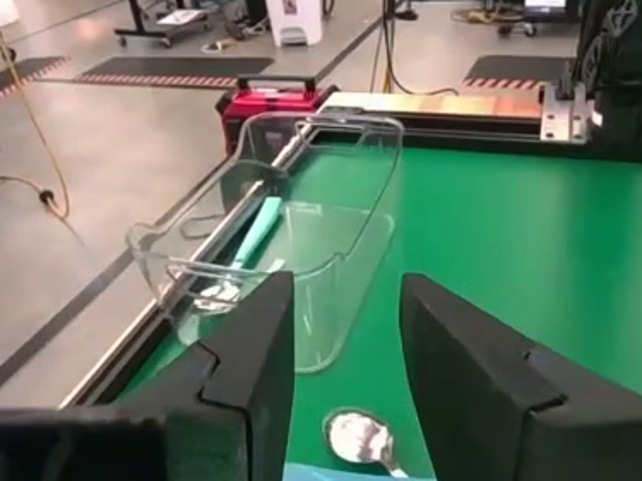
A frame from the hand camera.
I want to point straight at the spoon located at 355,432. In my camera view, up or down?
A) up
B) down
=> B
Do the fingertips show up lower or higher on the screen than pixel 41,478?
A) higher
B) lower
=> A
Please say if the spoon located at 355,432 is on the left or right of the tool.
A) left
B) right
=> B
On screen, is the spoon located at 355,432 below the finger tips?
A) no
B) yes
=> B
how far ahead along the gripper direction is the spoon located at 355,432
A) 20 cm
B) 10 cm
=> A
